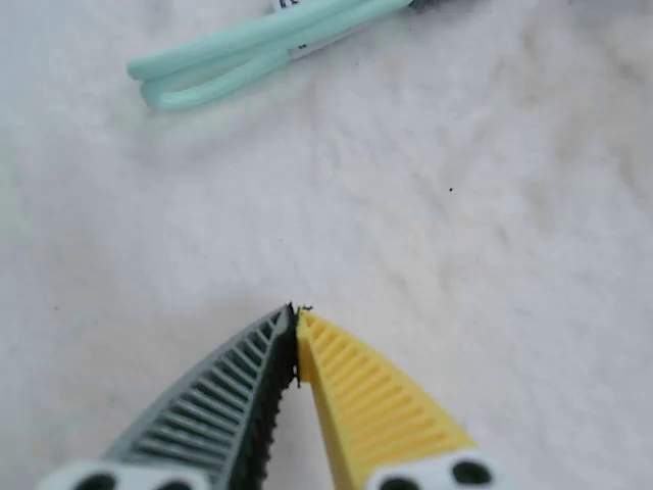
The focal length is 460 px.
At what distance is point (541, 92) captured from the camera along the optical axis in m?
0.161

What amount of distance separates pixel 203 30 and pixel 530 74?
0.123 m

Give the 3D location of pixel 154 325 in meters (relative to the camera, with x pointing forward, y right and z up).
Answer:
(0.166, -0.062, -0.028)

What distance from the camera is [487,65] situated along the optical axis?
165 mm

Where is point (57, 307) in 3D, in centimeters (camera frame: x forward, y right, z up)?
(17.2, -10.0, -2.3)

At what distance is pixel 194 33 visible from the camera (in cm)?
18.2

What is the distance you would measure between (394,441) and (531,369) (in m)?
0.080

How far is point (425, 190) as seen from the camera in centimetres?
16.1

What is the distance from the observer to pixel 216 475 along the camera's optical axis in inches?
3.07

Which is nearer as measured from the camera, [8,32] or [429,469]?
[429,469]

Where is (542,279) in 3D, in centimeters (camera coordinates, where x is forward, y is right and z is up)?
(15.1, 7.1, -1.1)

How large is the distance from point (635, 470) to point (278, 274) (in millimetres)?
128

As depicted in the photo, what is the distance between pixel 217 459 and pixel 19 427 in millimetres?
126

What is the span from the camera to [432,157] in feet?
0.534

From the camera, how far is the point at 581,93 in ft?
0.522

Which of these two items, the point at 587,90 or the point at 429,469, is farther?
the point at 587,90

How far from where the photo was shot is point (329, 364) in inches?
4.36

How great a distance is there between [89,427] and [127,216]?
0.249 feet

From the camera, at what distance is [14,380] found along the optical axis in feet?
0.551

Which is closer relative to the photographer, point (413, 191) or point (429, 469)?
point (429, 469)

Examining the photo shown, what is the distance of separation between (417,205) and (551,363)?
66 mm
